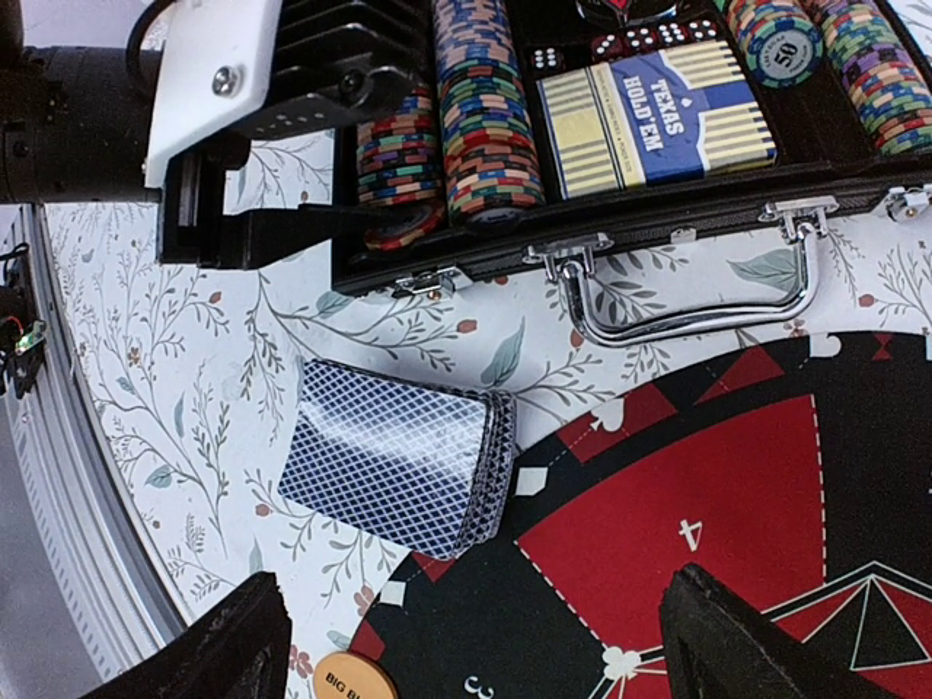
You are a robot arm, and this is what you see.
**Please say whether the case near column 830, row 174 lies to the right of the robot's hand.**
yes

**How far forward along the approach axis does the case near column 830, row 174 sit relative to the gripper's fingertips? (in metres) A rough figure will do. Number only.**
0.09

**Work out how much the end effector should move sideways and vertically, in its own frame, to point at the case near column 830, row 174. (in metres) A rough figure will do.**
0.13 to the right; 0.08 up

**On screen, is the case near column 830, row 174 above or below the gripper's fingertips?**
above

